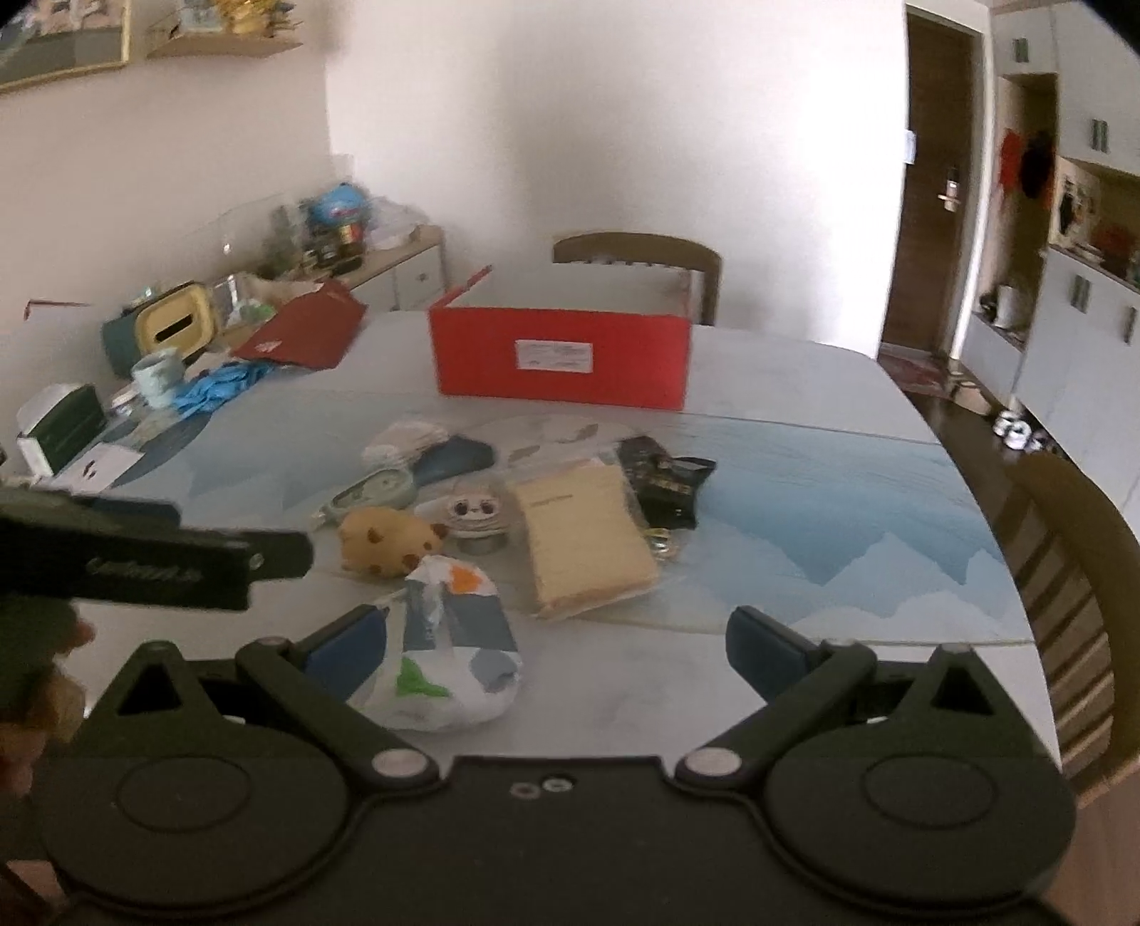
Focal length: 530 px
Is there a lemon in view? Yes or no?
no

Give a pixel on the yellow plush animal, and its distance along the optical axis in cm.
<389, 545>, 35 centimeters

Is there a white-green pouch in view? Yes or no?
yes

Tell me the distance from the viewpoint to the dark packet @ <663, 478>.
41 centimeters

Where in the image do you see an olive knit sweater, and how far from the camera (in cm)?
This photo doesn't show any olive knit sweater.

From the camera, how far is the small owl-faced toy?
37 centimeters

